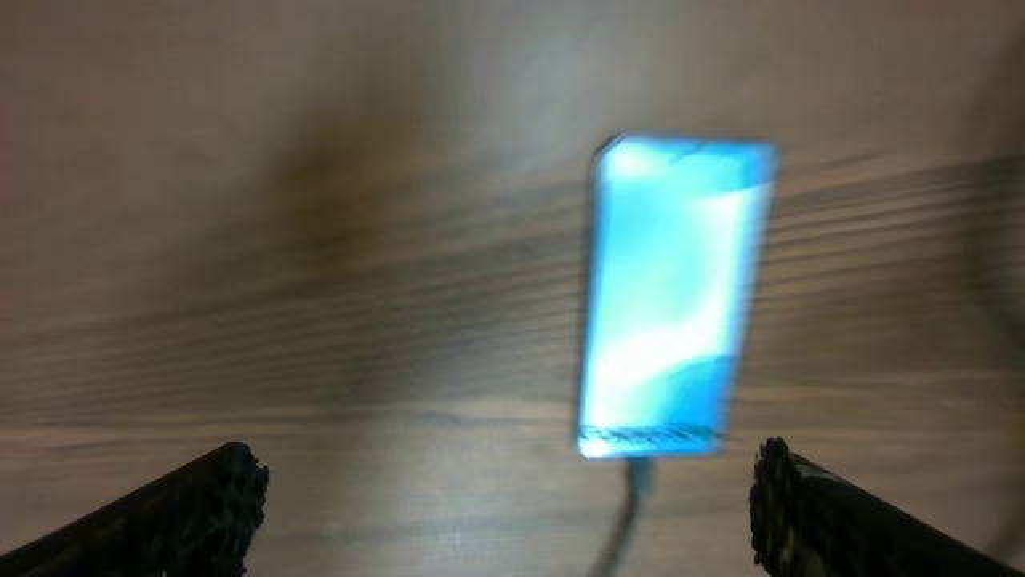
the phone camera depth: 9 in
